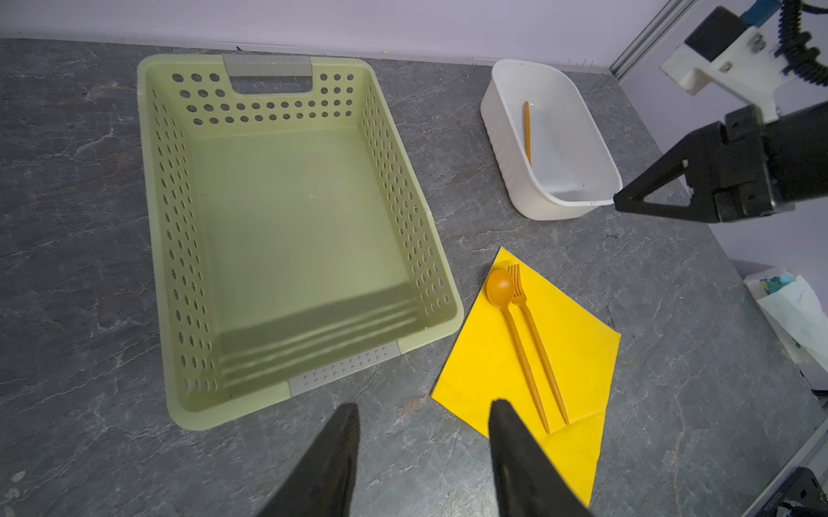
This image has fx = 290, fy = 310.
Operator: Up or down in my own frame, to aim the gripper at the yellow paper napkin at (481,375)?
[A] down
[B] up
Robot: A
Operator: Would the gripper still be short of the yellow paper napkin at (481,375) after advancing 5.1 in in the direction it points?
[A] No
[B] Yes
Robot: B
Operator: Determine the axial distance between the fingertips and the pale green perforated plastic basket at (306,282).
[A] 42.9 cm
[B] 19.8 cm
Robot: B
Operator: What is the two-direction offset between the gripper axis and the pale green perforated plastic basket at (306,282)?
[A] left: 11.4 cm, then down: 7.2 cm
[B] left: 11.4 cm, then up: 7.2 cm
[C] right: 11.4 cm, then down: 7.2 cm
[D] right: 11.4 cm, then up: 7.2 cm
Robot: A
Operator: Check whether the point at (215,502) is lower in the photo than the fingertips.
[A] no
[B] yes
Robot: B
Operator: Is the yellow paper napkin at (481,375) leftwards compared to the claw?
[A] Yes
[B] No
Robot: B
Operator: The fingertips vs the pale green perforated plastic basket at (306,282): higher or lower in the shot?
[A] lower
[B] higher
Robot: A
